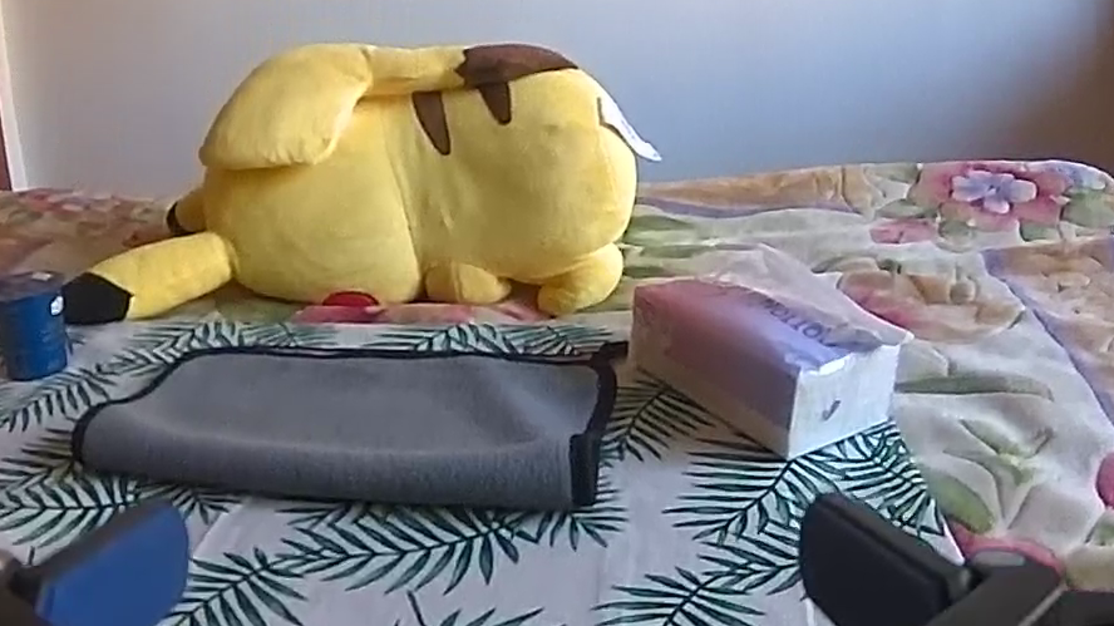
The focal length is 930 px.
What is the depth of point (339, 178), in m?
0.750
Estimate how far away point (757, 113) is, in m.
1.686
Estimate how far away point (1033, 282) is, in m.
0.736
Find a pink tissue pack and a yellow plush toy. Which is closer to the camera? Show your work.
Pink tissue pack: pixel (797, 370), depth ≈ 46.1 cm
Yellow plush toy: pixel (448, 172), depth ≈ 75.9 cm
Comparison: 46.1 < 75.9
Closer to the camera: pink tissue pack
